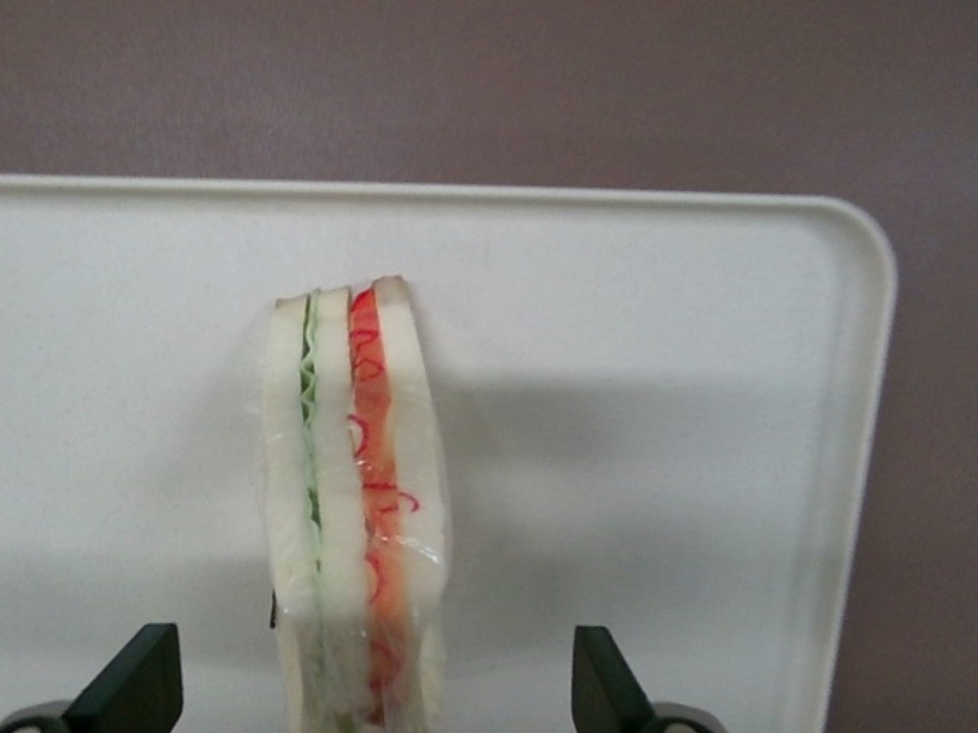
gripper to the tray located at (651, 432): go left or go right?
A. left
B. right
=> B.
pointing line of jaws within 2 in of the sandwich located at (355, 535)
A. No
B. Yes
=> B.
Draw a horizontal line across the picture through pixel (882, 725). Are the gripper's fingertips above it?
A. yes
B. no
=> A.
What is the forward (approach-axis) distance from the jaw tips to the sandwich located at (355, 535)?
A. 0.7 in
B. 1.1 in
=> A.
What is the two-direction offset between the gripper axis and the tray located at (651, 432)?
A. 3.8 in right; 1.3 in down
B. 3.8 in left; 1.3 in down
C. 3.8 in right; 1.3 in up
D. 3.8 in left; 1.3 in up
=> C.
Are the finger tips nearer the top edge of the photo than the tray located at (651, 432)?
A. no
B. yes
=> A.
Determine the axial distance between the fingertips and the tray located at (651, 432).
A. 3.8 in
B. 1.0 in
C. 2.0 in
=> A.
